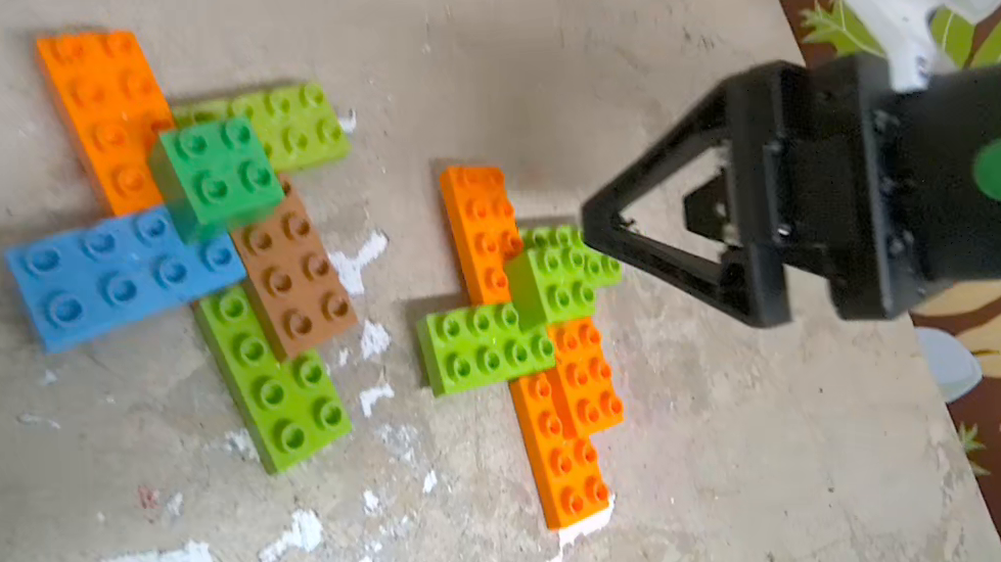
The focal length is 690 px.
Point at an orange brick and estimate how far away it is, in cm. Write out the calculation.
Pixel: (93, 65)
Edge pixels: (82, 35), (158, 204)
Apparent size = √((158 − 82)² + (204 − 35)²) = 185 px
Physical size ≈ 6.3 cm
Distance = focal length × physical size / apparent size = 690 × 6.3 / 185 = 23.5 cm
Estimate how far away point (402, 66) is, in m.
0.354
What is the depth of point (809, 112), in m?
0.192
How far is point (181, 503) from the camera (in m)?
0.225
